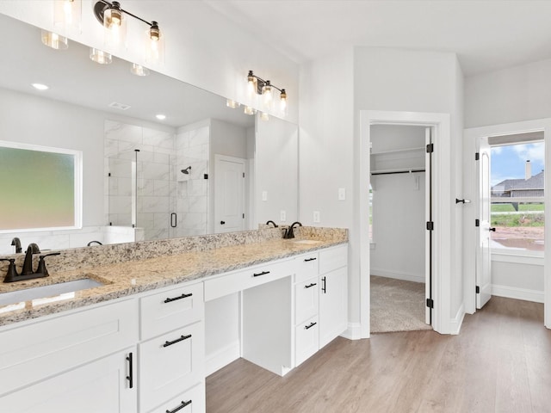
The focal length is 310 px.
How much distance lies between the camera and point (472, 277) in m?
3.55

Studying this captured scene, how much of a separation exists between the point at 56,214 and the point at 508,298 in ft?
16.4

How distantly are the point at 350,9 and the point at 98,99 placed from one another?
1916 millimetres

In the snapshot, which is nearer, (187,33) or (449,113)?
(187,33)

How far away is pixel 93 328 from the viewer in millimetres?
1175

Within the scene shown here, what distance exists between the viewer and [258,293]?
2418 millimetres

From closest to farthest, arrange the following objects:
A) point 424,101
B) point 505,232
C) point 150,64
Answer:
point 150,64, point 424,101, point 505,232

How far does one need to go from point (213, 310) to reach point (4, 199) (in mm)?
1441

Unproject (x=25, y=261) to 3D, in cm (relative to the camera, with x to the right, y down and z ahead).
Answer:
(-117, 26, 144)

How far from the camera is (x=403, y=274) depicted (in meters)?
4.87

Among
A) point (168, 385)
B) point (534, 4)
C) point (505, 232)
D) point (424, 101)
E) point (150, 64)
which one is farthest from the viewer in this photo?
point (505, 232)

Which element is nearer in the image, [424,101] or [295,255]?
[295,255]

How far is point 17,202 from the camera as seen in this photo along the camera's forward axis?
1.47m

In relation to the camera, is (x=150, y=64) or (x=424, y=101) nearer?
(x=150, y=64)

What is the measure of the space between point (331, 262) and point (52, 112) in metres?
2.17

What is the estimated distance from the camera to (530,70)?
3.31 meters

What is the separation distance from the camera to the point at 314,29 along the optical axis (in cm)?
263

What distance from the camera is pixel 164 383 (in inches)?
55.9

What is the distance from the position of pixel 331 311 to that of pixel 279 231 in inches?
34.9

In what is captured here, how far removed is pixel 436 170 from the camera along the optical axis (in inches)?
118

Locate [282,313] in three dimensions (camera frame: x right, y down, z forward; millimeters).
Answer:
(54, 784, 2254)

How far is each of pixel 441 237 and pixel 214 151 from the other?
2.26m

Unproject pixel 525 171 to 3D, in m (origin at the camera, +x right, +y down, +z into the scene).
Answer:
(3.42, -0.48, 4.22)
